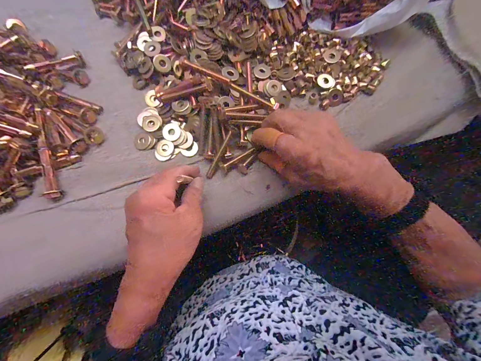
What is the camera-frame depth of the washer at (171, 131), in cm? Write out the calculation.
Edge pixels: (161, 132), (181, 132)
Real span across the view: about 2.4 cm
Span in pixels = 181 - 161 = 20 px
Focal length: about 220 px
Depth = focal length * real span / span in pixels = 220 * 2.4 / 20 = 26.4 cm
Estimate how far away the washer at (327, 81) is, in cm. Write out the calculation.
Edge pixels: (316, 81), (335, 81)
Real span across the view: about 2.4 cm
Span in pixels = 335 - 316 = 19 px
Depth = focal length * real span / span in pixels = 220 * 2.4 / 19 = 27.8 cm
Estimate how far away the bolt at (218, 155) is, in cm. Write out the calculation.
Edge pixels: (231, 131), (207, 178)
Real span across the view: about 6.1 cm
Span in pixels = sqrt((231 - 207)^2 + (178 - 131)^2) = 53 px
Depth = focal length * real span / span in pixels = 220 * 6.1 / 53 = 25.3 cm
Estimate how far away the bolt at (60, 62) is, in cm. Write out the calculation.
Edge pixels: (23, 66), (85, 63)
Real span across the view: about 7.8 cm
Span in pixels = sqrt((85 - 23)^2 + (66 - 63)^2) = 62 px
Depth = focal length * real span / span in pixels = 220 * 7.8 / 62 = 27.7 cm
